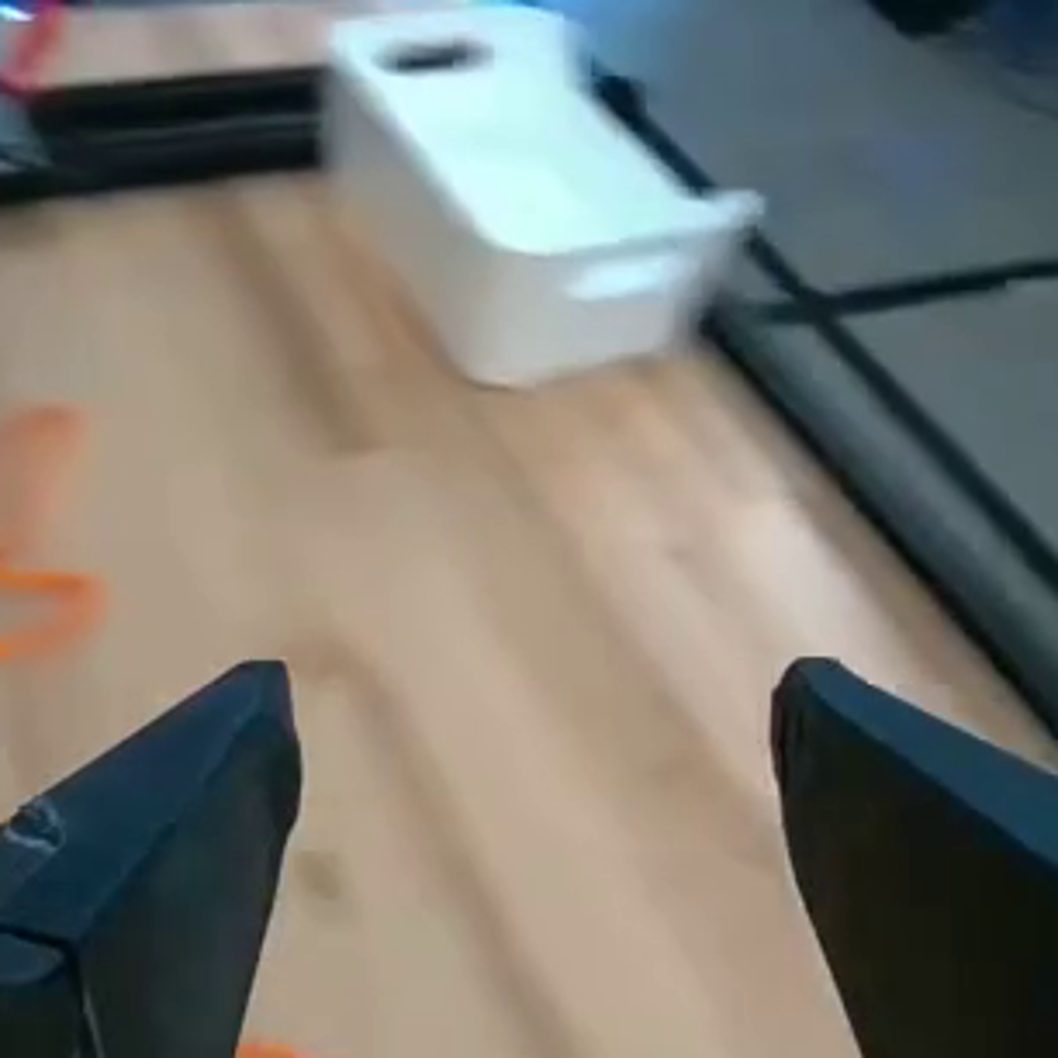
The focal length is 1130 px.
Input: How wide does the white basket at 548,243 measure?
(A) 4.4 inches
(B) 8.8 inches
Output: B
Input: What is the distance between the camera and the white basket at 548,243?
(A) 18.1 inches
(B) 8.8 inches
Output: A
